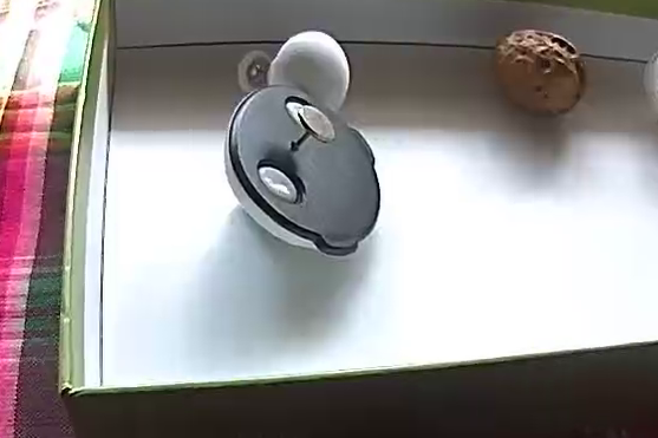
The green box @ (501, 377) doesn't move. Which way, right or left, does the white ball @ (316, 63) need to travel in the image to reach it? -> right
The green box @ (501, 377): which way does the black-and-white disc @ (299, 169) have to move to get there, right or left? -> right
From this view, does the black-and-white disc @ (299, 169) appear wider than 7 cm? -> nope
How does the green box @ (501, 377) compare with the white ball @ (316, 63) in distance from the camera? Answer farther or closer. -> closer
